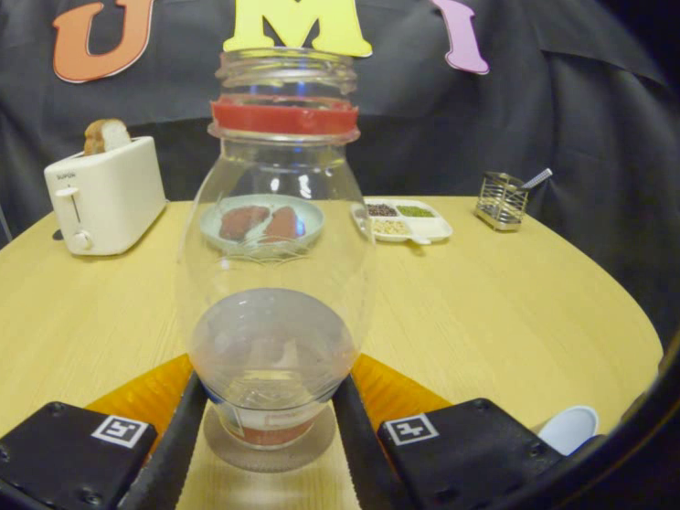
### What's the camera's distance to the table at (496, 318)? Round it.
~0.31 m

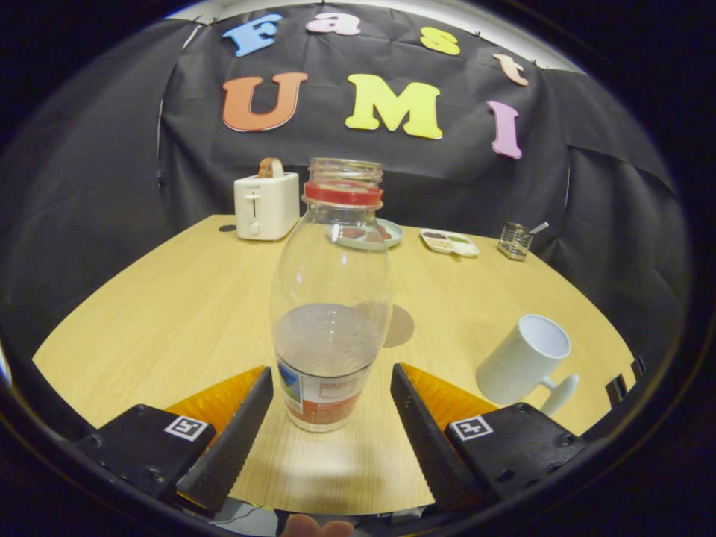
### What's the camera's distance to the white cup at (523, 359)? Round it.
~0.16 m

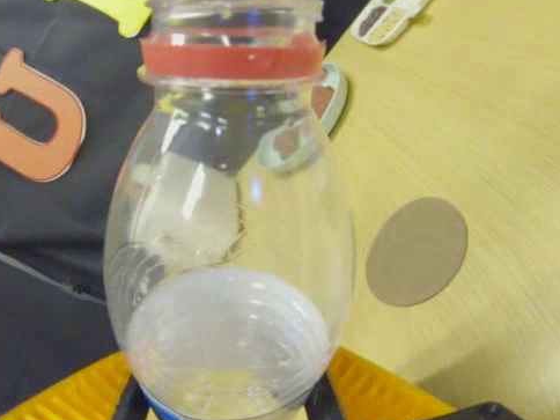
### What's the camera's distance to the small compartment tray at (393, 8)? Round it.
~0.47 m

